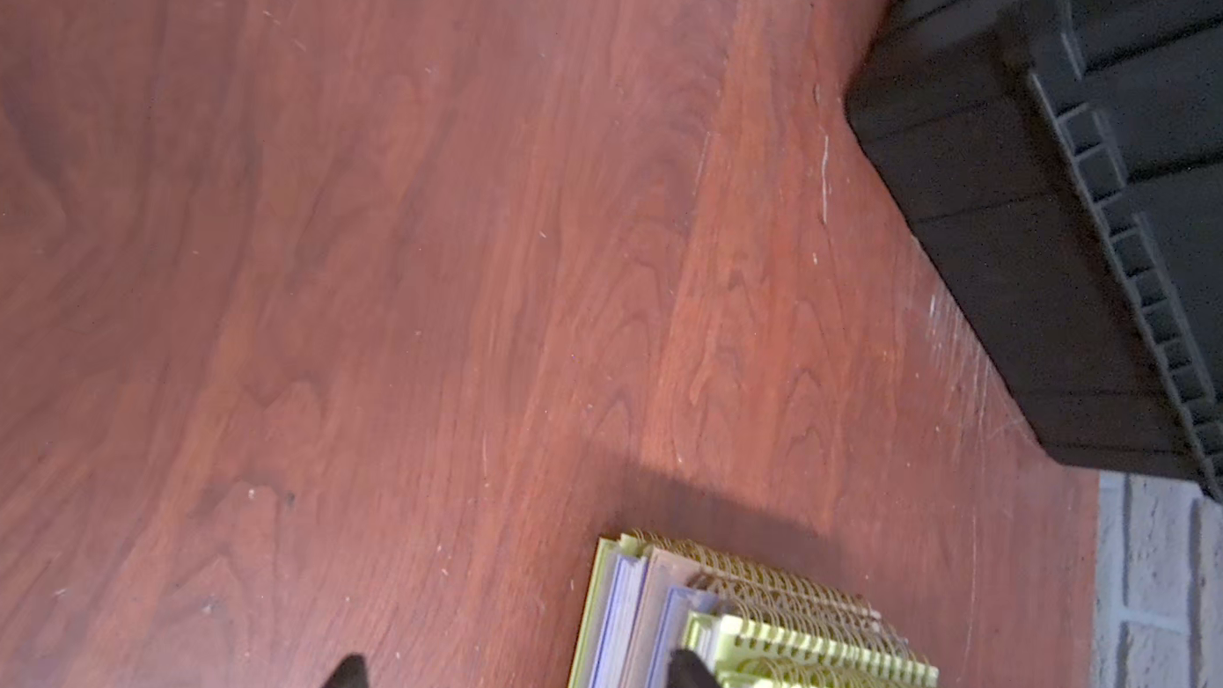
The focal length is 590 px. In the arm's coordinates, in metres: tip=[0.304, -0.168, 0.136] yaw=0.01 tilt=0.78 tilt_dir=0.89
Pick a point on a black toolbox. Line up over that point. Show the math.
Black toolbox: pixel (1115, 106)
Spot straight below the gripper: (330, 520)
Error right in the image: about 0.334 m
Error up in the image: about 0.170 m
Image right, in the arm's axes = (cos(yaw), sin(yaw)) = (cos(0.01), sin(0.01)) = (1.000, 0.010)
Image up, in the arm's axes = (-sin(yaw), cos(yaw)) = (-0.010, 1.000)
Move = error right * image right + error up * image up = 0.334 * (1.000, 0.010) + 0.170 * (-0.010, 1.000) = (0.332, 0.173) m
Target = tip + move = (0.304, -0.168) + (0.332, 0.173) = (0.636, 0.005) m
Distance to move = sqrt(0.332^2 + 0.173^2) = 0.374 m
Lined up before moving (within 0.02 m)? 0.374 >= 0.02, so no
